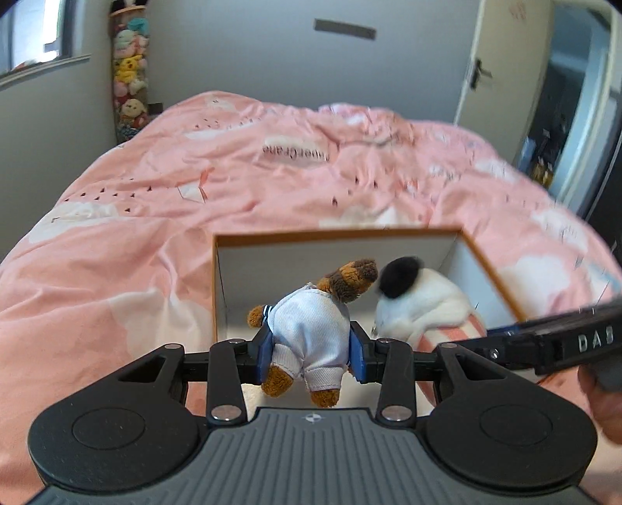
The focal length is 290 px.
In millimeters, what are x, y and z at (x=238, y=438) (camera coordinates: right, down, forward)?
(-16, 38, 52)

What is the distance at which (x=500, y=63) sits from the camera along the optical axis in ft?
4.857

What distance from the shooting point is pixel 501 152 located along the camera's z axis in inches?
79.63

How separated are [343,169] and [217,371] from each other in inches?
23.93

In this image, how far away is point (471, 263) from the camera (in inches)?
12.48

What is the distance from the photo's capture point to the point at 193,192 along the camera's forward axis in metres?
0.501

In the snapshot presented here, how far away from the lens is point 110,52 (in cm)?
122.9

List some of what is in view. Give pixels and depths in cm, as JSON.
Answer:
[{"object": "open box", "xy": [482, 268], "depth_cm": 30.0}, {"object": "door", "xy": [502, 78], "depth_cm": 155.9}]

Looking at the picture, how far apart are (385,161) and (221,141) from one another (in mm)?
415

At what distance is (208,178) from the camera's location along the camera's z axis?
54.6cm

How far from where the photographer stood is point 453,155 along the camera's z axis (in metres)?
0.973

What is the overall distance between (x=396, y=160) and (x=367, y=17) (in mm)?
1518

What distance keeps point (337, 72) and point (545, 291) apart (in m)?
1.954

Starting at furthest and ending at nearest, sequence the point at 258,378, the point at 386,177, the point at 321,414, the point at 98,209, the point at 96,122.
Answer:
the point at 96,122 > the point at 386,177 > the point at 98,209 > the point at 258,378 > the point at 321,414

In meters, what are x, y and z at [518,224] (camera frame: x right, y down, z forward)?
(0.400, -0.068, 0.458)

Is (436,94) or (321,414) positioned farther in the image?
(436,94)

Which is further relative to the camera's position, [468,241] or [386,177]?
[386,177]

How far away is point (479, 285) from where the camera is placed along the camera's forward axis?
11.99 inches
